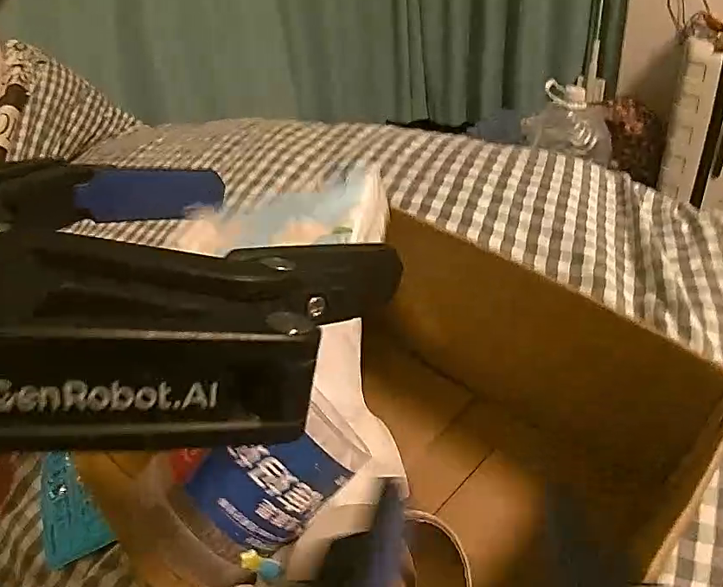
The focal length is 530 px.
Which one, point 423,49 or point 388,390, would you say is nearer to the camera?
point 388,390

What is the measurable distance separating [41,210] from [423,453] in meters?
0.218

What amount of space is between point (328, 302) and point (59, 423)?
0.191 ft

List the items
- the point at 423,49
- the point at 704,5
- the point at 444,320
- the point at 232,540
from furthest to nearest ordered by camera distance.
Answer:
the point at 423,49, the point at 704,5, the point at 444,320, the point at 232,540

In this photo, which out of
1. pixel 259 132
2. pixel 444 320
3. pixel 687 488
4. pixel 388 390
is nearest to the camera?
pixel 687 488

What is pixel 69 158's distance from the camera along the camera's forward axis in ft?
2.441

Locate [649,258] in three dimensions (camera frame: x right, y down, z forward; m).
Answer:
(0.213, -0.031, 0.358)

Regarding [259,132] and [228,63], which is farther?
[228,63]

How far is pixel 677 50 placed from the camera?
5.002 feet

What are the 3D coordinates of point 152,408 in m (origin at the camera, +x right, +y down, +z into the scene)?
(-0.032, 0.016, 0.075)

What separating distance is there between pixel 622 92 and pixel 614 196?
163.0 centimetres

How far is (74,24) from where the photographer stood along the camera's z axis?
0.891 metres

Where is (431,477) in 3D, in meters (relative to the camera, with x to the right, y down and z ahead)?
(0.034, 0.094, 0.262)

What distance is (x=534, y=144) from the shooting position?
4.610 feet

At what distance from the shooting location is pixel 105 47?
38.54 inches

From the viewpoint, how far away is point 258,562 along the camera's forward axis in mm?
177

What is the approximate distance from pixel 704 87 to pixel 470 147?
1184 mm

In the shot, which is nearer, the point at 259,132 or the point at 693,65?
the point at 259,132

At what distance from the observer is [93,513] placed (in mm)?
281

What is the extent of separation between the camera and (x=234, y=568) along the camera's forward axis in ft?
0.571

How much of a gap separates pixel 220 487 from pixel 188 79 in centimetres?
125.5

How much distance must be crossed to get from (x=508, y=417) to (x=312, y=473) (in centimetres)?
13.6

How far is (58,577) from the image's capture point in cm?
25.7
